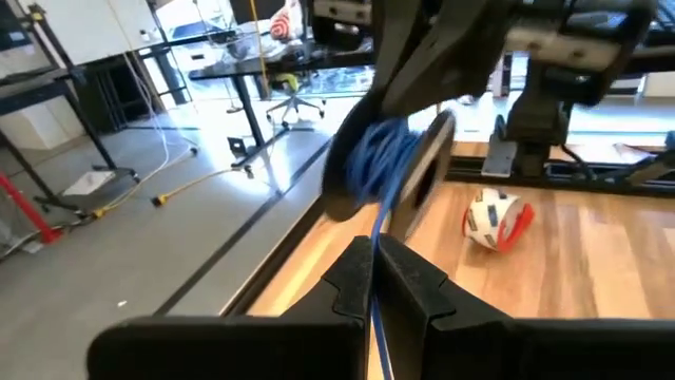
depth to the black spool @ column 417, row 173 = 6 in
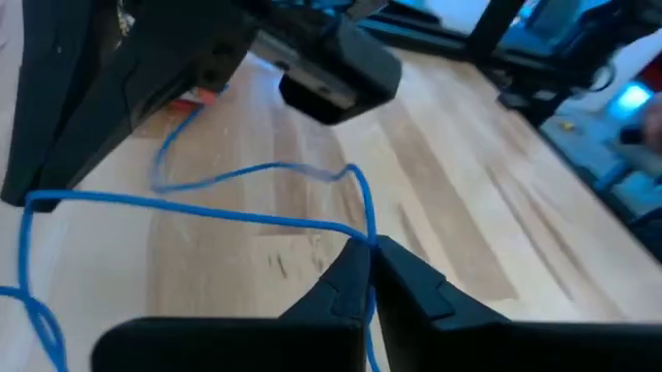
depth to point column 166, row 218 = 7 in
